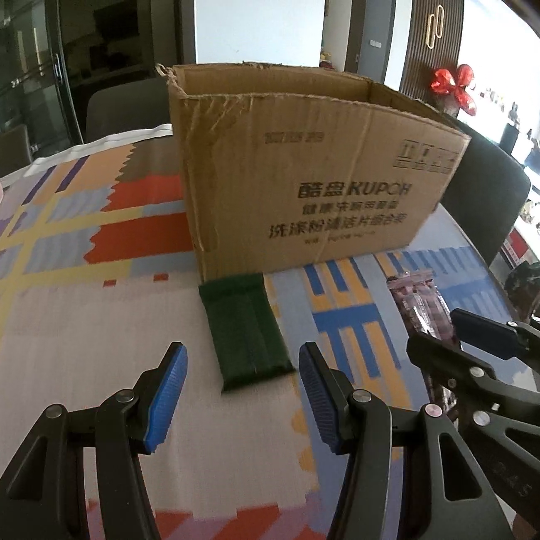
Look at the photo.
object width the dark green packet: 4.7 cm
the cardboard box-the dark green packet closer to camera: the cardboard box
